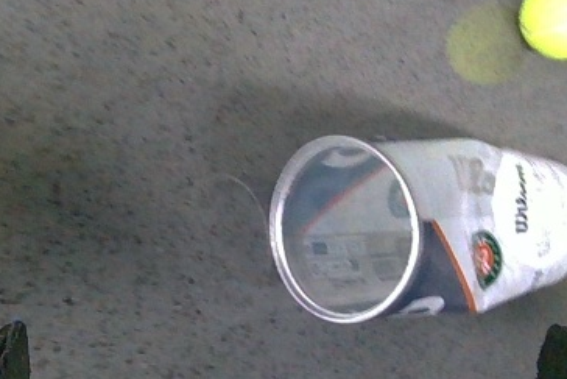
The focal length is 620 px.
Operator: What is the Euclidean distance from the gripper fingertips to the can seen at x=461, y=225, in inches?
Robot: I estimate 7.0 inches.
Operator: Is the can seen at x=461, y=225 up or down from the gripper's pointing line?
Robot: Move the gripper down.
